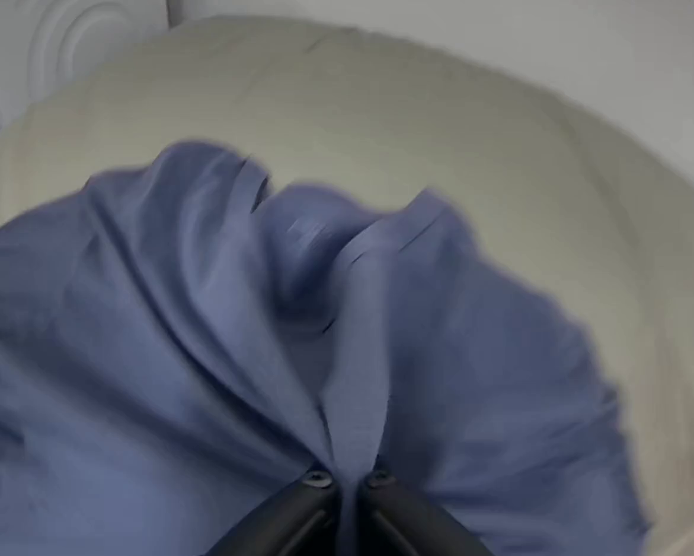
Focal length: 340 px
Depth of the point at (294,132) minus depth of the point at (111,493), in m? The point at (294,132) is 0.194 metres farther back.
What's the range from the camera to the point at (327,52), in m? It's 0.536 metres away.
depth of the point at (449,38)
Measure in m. Somewhere near 0.694 metres.
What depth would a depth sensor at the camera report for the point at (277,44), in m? About 0.555 metres.
